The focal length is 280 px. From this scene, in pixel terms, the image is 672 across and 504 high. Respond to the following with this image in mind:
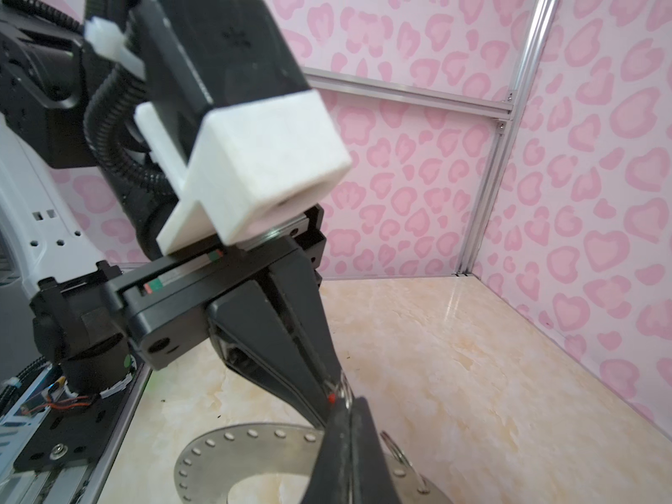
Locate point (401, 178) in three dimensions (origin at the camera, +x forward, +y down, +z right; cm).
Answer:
(69.8, -17.1, 16.4)

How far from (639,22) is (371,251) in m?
0.626

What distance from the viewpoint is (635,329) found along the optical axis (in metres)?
0.442

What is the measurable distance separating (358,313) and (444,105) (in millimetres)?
461

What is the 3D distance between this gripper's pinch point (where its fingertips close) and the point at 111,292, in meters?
0.093

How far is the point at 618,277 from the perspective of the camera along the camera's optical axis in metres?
0.467

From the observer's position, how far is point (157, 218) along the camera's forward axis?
0.144 meters

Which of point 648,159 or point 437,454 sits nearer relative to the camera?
point 437,454

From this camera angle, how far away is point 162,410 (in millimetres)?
358

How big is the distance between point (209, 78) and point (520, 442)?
1.580ft

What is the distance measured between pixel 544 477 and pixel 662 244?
0.378m

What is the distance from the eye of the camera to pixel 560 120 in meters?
0.570

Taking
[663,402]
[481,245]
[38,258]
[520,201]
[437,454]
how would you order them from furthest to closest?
[481,245], [520,201], [663,402], [437,454], [38,258]

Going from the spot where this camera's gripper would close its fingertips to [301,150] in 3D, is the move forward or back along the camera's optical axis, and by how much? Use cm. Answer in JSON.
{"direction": "back", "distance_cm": 2.9}

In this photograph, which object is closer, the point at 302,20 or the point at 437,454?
the point at 437,454

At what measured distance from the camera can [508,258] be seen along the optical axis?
0.687 m

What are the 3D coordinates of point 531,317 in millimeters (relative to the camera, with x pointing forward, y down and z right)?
(623, 140, 447)

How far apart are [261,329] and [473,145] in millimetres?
748

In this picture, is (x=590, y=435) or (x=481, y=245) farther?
(x=481, y=245)

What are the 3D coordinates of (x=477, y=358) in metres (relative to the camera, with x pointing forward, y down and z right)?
(0.483, 0.175, 0.248)

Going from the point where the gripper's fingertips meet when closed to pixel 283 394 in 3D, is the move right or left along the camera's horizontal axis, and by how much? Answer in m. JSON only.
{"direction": "left", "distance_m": 0.029}

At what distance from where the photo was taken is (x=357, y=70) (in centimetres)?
58.8

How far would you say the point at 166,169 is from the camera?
0.246 feet

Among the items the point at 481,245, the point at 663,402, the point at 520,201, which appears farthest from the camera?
the point at 481,245

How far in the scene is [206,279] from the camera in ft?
0.381

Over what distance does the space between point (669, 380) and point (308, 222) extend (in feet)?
1.996

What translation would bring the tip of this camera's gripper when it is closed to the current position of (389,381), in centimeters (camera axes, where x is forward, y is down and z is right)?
(33.0, 13.3, 7.8)
